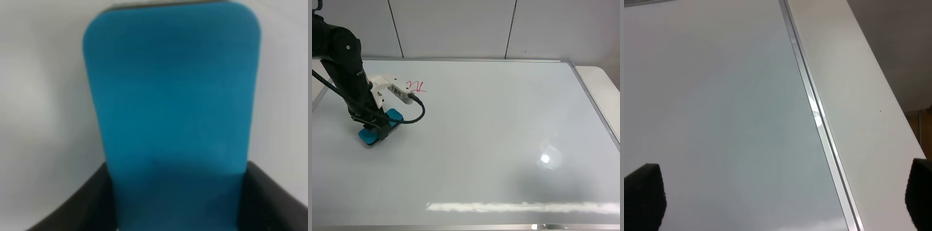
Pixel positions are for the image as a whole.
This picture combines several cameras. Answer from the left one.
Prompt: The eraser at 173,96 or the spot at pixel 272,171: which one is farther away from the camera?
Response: The spot at pixel 272,171

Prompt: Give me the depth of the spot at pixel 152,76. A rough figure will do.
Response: 9 centimetres

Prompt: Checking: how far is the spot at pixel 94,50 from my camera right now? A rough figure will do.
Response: 9 centimetres

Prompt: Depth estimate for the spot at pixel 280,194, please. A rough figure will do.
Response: 9 centimetres

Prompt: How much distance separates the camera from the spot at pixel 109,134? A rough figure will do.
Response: 10 centimetres

